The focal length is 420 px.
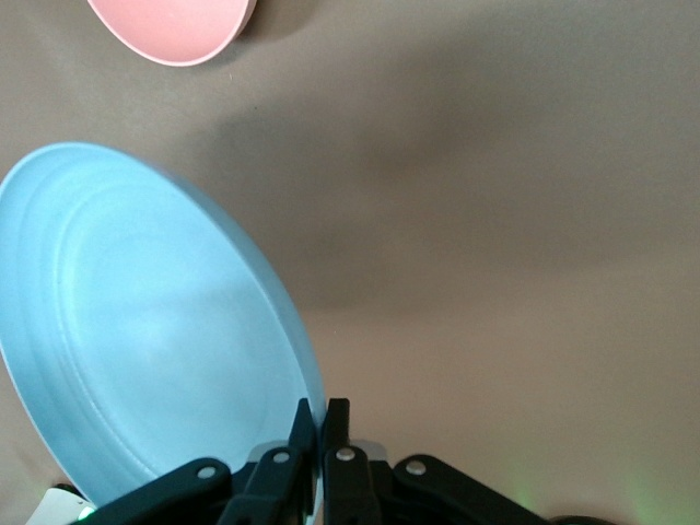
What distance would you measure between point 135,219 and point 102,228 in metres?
0.019

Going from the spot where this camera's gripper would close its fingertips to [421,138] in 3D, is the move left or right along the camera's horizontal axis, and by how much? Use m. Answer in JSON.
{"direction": "right", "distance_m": 0.066}

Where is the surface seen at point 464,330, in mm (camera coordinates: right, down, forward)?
(112, 67, 424)

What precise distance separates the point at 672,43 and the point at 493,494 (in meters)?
0.306

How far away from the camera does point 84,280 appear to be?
0.197 meters

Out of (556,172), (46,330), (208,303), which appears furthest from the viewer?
(556,172)

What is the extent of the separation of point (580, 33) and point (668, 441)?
40.6 cm

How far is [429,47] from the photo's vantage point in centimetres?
30.3

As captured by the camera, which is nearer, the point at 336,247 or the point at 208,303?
the point at 208,303

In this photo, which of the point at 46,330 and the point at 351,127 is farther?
the point at 351,127

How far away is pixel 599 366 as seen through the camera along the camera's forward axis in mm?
404

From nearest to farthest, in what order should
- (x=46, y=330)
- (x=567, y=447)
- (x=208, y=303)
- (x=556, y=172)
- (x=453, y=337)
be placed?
(x=208, y=303) < (x=46, y=330) < (x=556, y=172) < (x=453, y=337) < (x=567, y=447)

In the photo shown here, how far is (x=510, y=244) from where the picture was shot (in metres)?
0.364

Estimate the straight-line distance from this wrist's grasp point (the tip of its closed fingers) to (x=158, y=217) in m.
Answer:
0.104

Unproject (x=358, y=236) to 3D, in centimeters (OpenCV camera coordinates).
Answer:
(0.5, -2.6, 40.0)

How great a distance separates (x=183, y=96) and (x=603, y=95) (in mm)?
336

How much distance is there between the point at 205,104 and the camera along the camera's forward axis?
372 mm

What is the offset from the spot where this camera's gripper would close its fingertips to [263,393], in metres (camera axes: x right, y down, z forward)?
(-0.029, -0.003, 0.022)

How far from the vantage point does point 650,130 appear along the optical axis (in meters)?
0.292

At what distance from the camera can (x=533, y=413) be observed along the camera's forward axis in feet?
1.500

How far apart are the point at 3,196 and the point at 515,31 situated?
0.306 metres

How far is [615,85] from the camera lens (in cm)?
28.4

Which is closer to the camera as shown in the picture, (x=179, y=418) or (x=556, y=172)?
(x=179, y=418)

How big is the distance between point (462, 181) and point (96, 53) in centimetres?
34.0

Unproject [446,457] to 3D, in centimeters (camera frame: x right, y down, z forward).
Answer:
(11.8, 24.4, 53.0)

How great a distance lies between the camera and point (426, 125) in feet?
1.088

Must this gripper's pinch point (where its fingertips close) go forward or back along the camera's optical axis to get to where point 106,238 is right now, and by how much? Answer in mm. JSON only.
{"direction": "forward", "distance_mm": 20}
